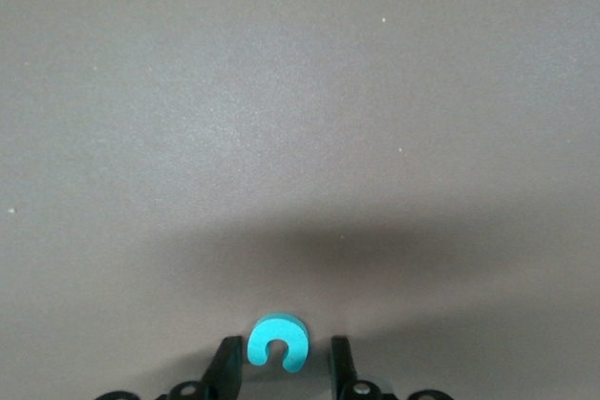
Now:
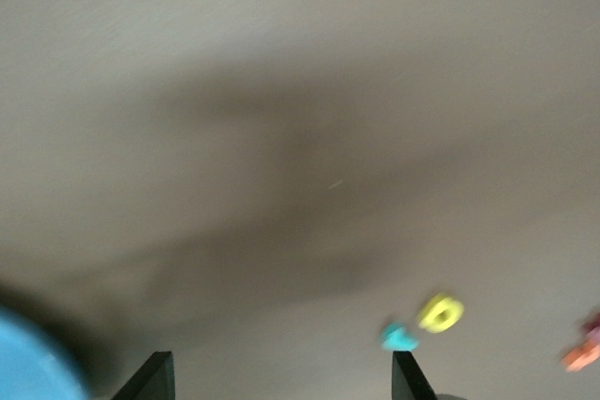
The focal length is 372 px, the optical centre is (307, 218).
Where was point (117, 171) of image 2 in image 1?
out of view
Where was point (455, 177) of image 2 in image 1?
[204, 226]
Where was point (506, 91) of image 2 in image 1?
[271, 104]
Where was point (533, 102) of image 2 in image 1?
[319, 125]
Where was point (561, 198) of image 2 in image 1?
[402, 285]
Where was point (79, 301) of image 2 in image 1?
out of view
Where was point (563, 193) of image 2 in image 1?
[404, 277]
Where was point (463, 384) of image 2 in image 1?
out of view
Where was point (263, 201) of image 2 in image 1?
out of view
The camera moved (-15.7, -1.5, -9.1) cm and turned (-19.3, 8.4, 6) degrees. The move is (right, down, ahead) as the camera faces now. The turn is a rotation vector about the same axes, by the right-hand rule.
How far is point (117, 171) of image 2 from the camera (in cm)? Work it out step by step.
In image 1: out of view, so can't triangulate
Estimated depth ≈ 19.0 cm
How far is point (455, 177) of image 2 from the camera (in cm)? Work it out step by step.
In image 1: (204, 226)
Lens distortion: small
Without the rotation = (204, 226) rotated by (19.3, -8.4, -6) degrees = (130, 109)
Shift in x = 130 - 455 = -325 px
Pixels from centre = 130 - 307 = -177 px
Depth = (focal length · move right - pixels from centre · move ahead) / shift = (372 · (-15.7) - (-177) · (-9.1)) / (-325) = (-5840.4 - 1610.7) / (-325) = -7451.1 / (-325) = 22.9 cm
